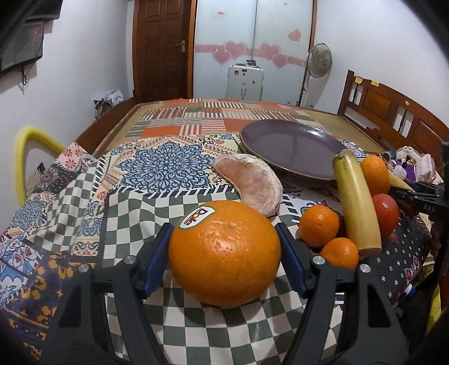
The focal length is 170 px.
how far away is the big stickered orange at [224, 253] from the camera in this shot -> 7.3cm.
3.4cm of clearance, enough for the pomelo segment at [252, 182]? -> No.
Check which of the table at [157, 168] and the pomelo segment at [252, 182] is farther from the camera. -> The table.
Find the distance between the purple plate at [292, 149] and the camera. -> 26.2cm.
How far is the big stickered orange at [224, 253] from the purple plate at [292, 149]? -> 23.3cm.
